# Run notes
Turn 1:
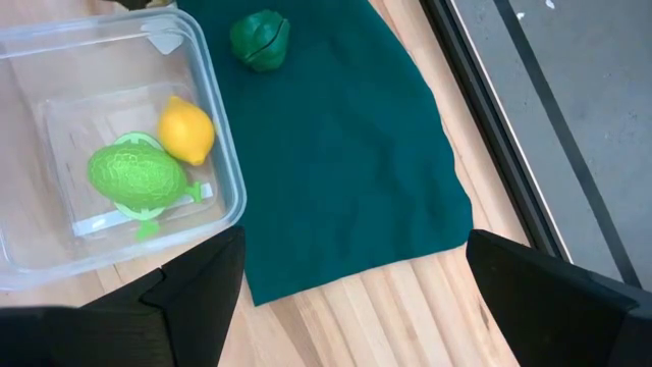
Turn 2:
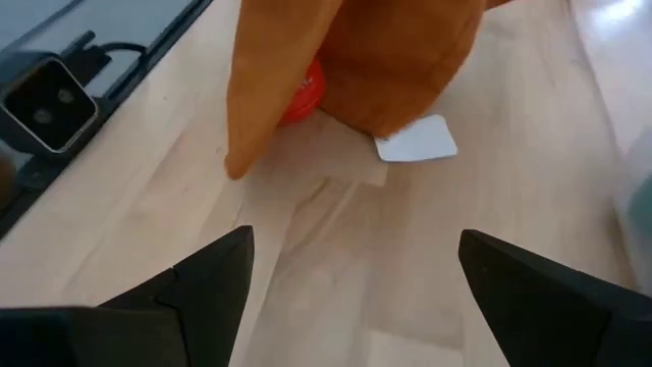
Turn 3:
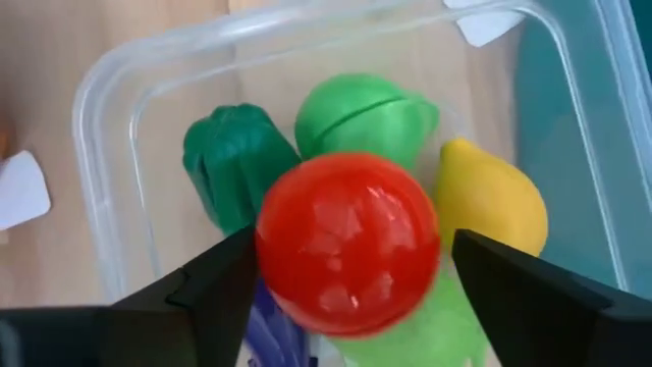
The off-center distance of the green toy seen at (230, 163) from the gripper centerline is 4.2 centimetres left.
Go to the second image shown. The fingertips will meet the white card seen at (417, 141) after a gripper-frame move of 4.9 centimetres right, 0.8 centimetres up and 11.1 centimetres forward.
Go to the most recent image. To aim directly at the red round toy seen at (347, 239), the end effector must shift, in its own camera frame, up.
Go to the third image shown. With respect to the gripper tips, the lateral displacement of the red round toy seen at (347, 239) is 0.5 centimetres left.
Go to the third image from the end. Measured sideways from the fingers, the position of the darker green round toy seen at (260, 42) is 6.4 centimetres left.
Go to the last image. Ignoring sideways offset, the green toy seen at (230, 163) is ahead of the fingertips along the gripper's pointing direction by 1.1 centimetres.
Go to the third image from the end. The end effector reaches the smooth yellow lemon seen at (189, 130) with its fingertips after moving 11.6 centimetres left, 0.4 centimetres up and 16.3 centimetres forward.
